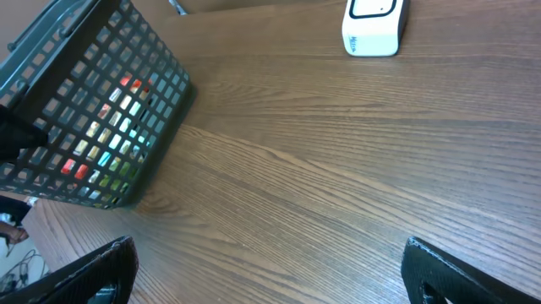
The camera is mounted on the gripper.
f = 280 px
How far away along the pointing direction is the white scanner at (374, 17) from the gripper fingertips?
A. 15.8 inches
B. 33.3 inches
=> A
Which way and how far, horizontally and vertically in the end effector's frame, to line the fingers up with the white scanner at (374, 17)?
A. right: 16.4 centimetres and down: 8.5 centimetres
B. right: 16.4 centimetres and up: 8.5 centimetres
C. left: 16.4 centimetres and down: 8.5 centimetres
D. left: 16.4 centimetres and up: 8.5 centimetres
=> B
